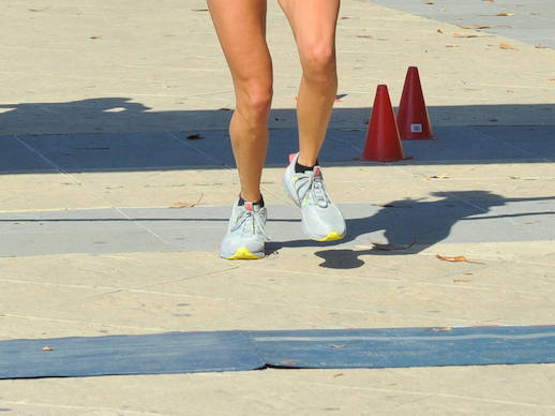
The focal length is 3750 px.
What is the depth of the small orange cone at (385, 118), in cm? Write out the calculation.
Edge pixels: (385, 84), (368, 161)
True size ≈ 28.1 cm
Apparent size = sqrt((385 - 368)^2 + (161 - 84)^2) = 79 px
Distance from the camera = focal length * true size / apparent size = 3750 * 28.1 / 79 = 1333.9 cm
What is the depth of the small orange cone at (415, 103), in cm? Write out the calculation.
Edge pixels: (408, 67), (424, 139)
True size ≈ 27.7 cm
Apparent size = sqrt((424 - 408)^2 + (139 - 67)^2) = 74 px
Distance from the camera = focal length * true size / apparent size = 3750 * 27.7 / 74 = 1403.7 cm
